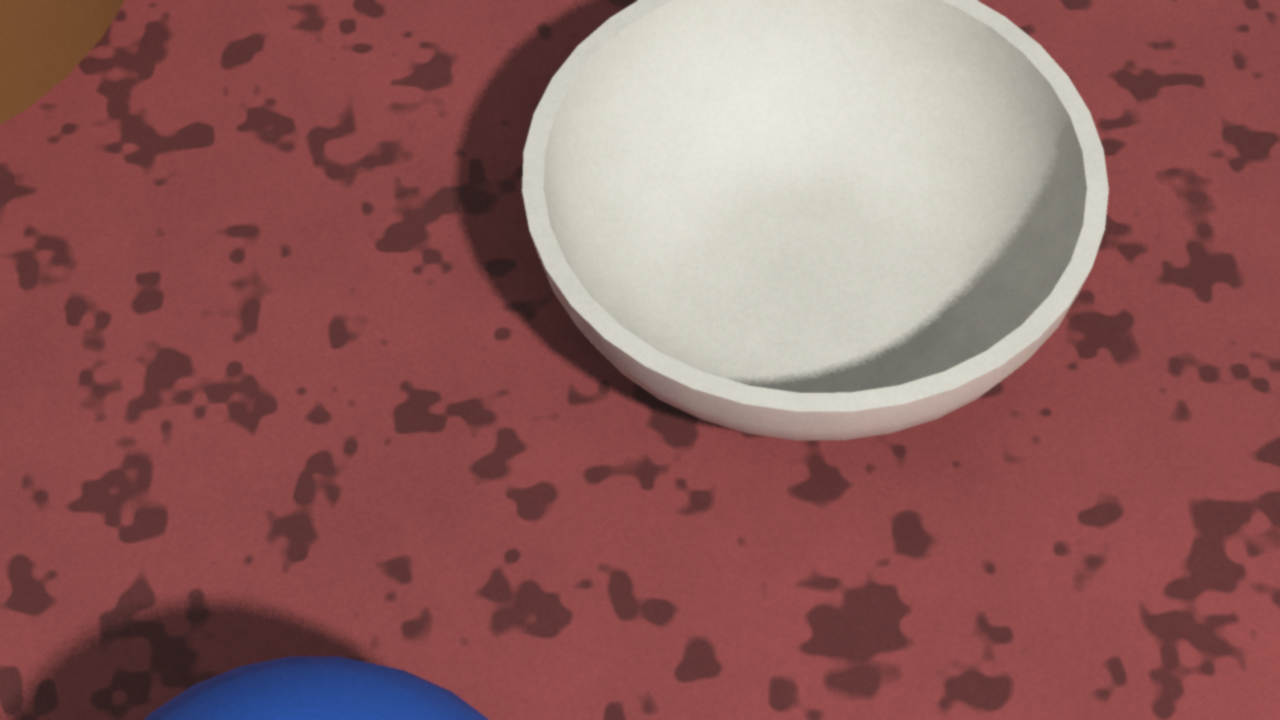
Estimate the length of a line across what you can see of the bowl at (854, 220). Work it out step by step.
Physical span ≈ 8.0 cm
Edges: (528, 220), (1105, 220)
Apparent span = 1105 - 528 = 577 px
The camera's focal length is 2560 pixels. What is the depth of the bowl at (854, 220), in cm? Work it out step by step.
Distance from the camera = focal length × physical span / apparent span = 2560 × 8.0 / 577 = 35.5 cm
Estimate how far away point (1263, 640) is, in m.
0.348
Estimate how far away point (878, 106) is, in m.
0.391
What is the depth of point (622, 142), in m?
0.383
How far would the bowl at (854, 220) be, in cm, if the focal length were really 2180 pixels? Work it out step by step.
Distance from the camera = focal length × physical span / apparent span = 2180 × 8.0 / 577 = 30.2 cm
